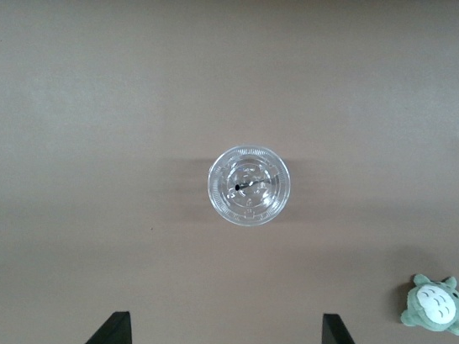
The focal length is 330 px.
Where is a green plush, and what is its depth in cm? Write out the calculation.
Pixel: (437, 307)
Endpoints: (432, 329), (440, 281)
Size in pixels = sqrt((440 - 432)^2 + (329 - 281)^2) = 49 px
Real size: about 8.4 cm
Distance = focal length * real size / size in pixels = 330 * 8.4 / 49 = 56.6 cm
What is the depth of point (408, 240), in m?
0.557
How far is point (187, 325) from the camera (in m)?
0.573
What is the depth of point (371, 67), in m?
0.504
